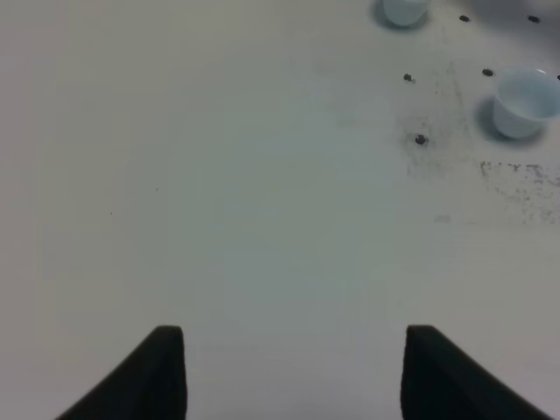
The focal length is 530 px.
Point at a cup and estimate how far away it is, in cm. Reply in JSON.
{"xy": [528, 94], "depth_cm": 44.7}
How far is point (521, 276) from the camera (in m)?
0.388
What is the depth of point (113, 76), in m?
0.479
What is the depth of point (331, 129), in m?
0.456
